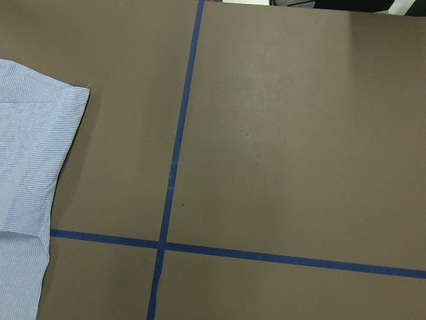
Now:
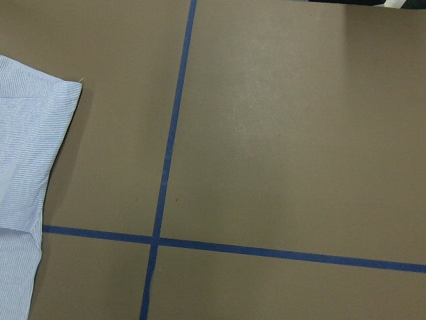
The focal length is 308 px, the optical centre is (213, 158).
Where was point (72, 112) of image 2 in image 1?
[80, 117]
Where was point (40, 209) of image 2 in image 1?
[48, 214]
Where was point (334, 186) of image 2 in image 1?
[339, 192]
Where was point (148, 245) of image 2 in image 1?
[155, 250]
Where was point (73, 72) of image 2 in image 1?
[81, 77]
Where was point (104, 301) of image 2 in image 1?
[111, 305]
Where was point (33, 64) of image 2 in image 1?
[41, 69]
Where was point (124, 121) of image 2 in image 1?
[131, 126]
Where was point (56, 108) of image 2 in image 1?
[64, 113]
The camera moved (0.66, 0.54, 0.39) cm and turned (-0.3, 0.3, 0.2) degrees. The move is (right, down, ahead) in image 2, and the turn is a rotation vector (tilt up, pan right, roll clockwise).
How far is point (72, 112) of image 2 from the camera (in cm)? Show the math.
Match in image 1: (80, 117)
Lens distortion: small
Without the rotation = (80, 117) rotated by (0.3, -0.3, -0.2) degrees = (78, 116)
Disparity in x = 78 − 72 = 6 px, too small to triangulate
Depth by eye ≈ 45.6 cm
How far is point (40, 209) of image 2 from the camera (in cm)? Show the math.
Match in image 1: (48, 214)
Lens distortion: small
Without the rotation = (48, 214) rotated by (0.3, -0.3, -0.2) degrees = (46, 213)
Disparity in x = 46 − 40 = 6 px, too small to triangulate
Depth by eye ≈ 41.7 cm
